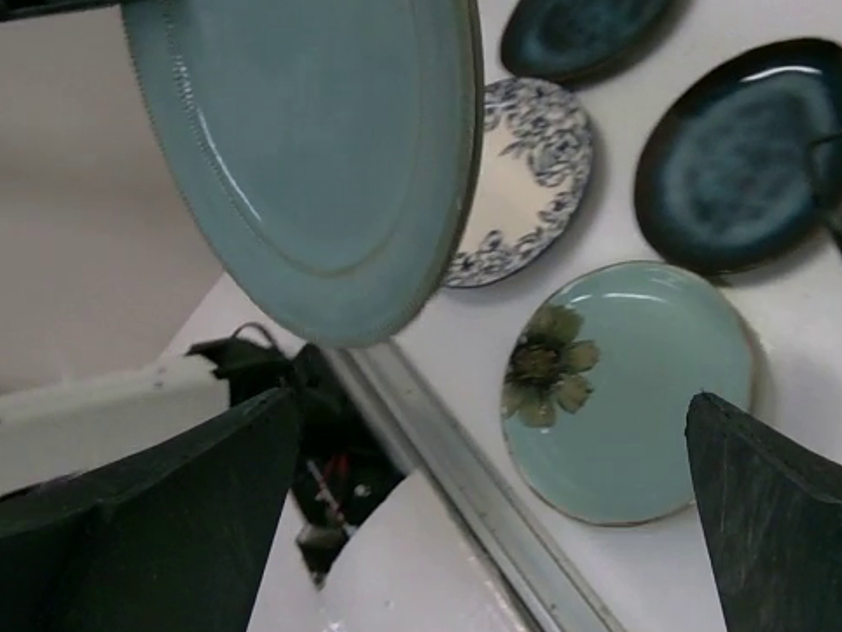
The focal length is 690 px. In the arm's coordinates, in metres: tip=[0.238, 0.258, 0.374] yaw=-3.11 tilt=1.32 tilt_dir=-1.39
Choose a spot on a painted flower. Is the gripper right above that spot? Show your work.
Painted flower: pixel (545, 365)
Where the gripper would land: (800, 540)
Error right in the image ≈ -0.172 m
Error up in the image ≈ 0.142 m
Image right, in the arm's axes = (cos(yaw), sin(yaw)) = (cos(-3.11), sin(-3.11)) = (-1.000, -0.032)
Image up, in the arm's axes = (-sin(yaw), cos(yaw)) = (0.032, -1.000)
Move = error right * image right + error up * image up = -0.172 * (-1.000, -0.032) + 0.142 * (0.032, -1.000) = (0.177, -0.136) m
Goal = tip + move = (0.238, 0.258) + (0.177, -0.136) = (0.415, 0.122) m
Distance to move = sqrt(0.177^2 + (-0.136)^2) = 0.223 m
Lined up (within 0.02 m)? 0.223 >= 0.02, so no
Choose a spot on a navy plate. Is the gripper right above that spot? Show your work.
Navy plate: pixel (724, 203)
Where the gripper would land: (800, 540)
Error right in the image ≈ -0.014 m
Error up in the image ≈ 0.245 m
Image right, in the arm's axes = (cos(yaw), sin(yaw)) = (cos(-3.11), sin(-3.11)) = (-1.000, -0.032)
Image up, in the arm's axes = (-sin(yaw), cos(yaw)) = (0.032, -1.000)
Move = error right * image right + error up * image up = -0.014 * (-1.000, -0.032) + 0.245 * (0.032, -1.000) = (0.022, -0.245) m
Goal = tip + move = (0.238, 0.258) + (0.022, -0.245) = (0.260, 0.013) m
Distance to move = sqrt(0.022^2 + (-0.245)^2) = 0.246 m
Lined up (within 0.02 m)? 0.246 >= 0.02, so no
